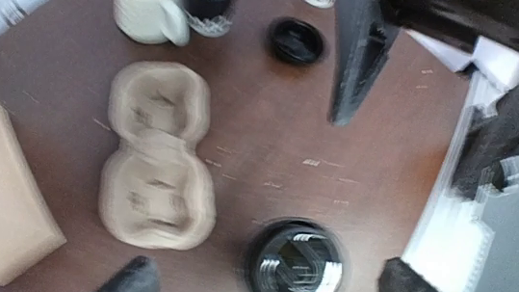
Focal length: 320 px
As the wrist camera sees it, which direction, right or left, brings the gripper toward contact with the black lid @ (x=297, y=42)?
right

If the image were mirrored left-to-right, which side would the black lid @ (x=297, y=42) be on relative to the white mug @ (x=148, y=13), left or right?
left

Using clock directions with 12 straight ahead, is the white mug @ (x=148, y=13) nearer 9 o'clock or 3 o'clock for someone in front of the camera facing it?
3 o'clock

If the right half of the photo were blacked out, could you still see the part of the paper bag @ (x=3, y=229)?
yes

